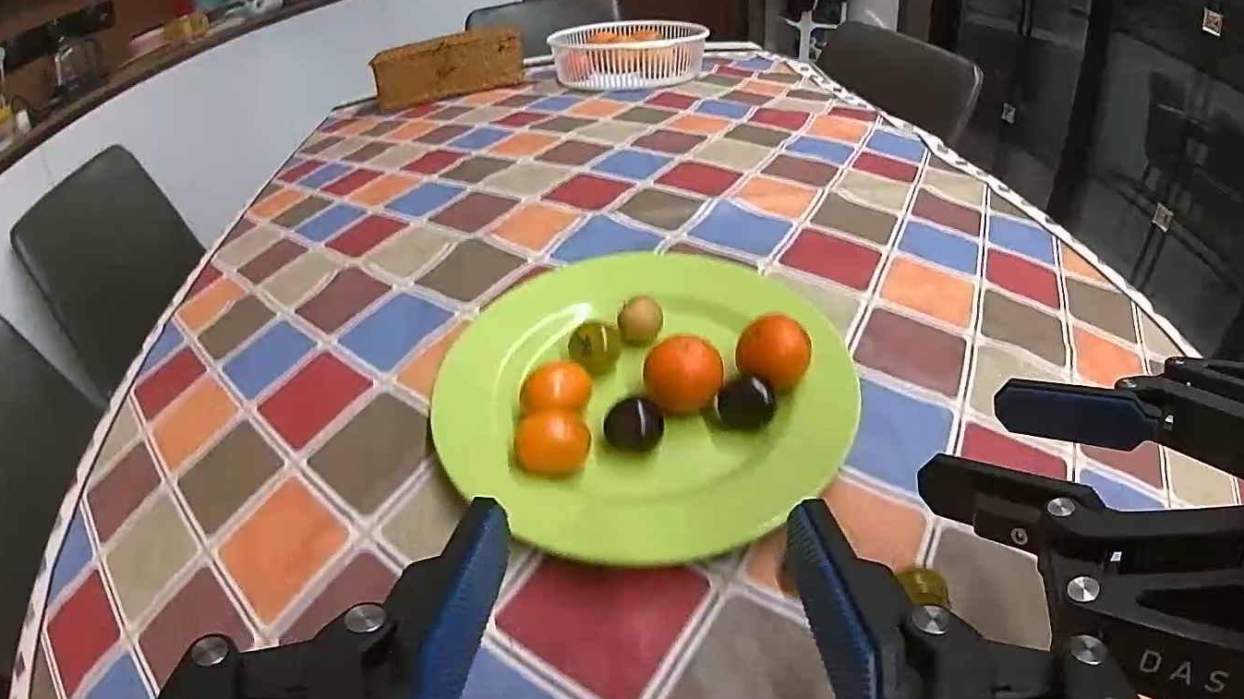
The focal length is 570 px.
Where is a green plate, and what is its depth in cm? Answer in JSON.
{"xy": [707, 493], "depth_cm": 24.0}
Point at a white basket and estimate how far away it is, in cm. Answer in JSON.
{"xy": [589, 64], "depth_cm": 77.6}
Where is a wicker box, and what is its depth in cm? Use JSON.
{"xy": [461, 64], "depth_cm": 79.2}
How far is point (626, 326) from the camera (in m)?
0.316
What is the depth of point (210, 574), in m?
0.214
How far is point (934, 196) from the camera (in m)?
0.489
